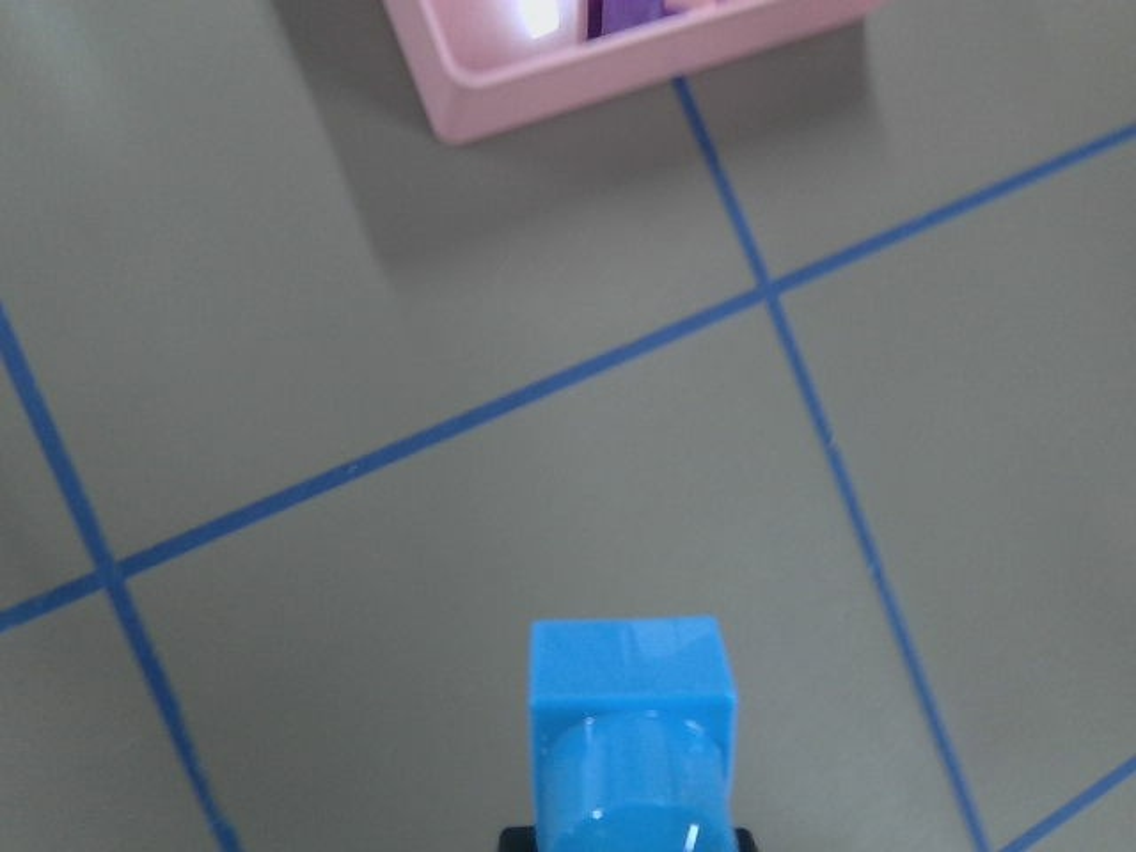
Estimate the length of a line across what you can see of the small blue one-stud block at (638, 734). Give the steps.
True size ≈ 3.9 cm
Edges: (533, 734), (733, 734)
Apparent size = 733 − 533 = 200 px
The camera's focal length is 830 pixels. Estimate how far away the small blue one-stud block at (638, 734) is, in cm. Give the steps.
Distance from the camera = focal length × true size ÷ apparent size = 830 × 3.9 ÷ 200 = 16.2 cm
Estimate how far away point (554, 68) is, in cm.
39.0
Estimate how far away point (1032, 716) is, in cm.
55.1
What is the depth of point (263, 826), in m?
0.428
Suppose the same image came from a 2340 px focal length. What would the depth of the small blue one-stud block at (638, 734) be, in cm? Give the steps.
Distance from the camera = focal length × true size ÷ apparent size = 2340 × 3.9 ÷ 200 = 45.6 cm
